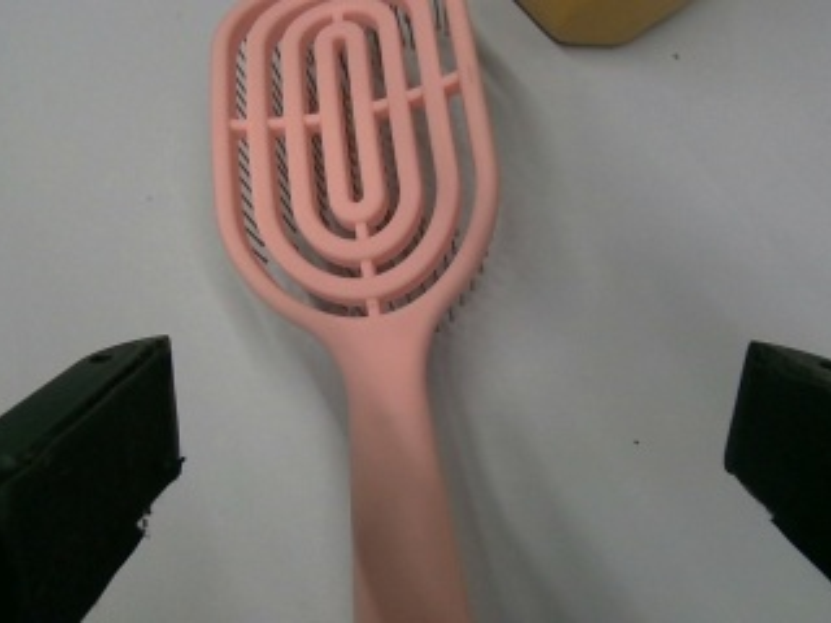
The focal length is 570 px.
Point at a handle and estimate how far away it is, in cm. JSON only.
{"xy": [411, 590], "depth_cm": 12.3}
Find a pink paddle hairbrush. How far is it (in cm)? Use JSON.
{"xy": [359, 208], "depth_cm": 14.3}
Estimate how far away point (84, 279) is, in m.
0.178
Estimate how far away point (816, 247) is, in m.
0.166
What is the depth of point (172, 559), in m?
0.154
